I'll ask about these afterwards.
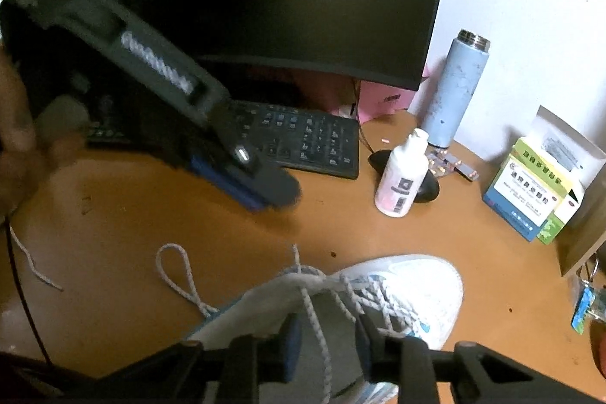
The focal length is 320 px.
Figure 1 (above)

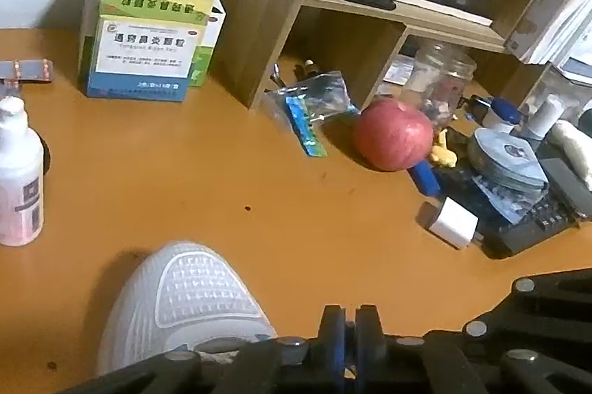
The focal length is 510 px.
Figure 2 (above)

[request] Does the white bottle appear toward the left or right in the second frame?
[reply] left
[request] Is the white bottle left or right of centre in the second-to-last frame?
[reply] right
